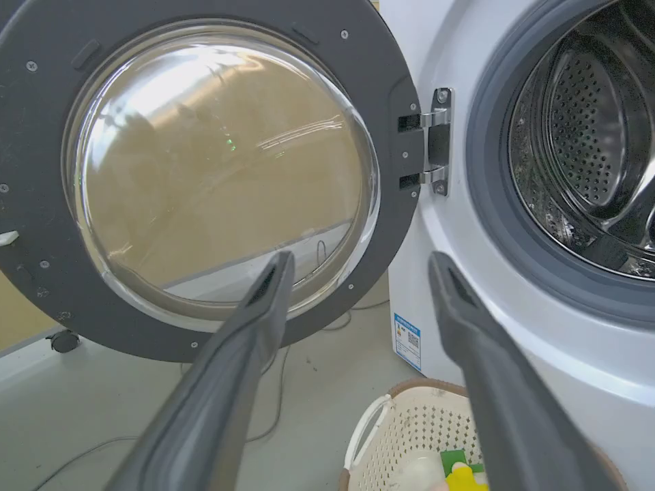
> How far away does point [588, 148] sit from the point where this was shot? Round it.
24 inches
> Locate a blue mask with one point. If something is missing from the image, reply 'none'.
none
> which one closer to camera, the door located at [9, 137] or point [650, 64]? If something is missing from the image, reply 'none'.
the door located at [9, 137]
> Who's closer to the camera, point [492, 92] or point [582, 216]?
point [492, 92]
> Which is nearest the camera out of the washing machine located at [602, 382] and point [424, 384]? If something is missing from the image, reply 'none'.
the washing machine located at [602, 382]
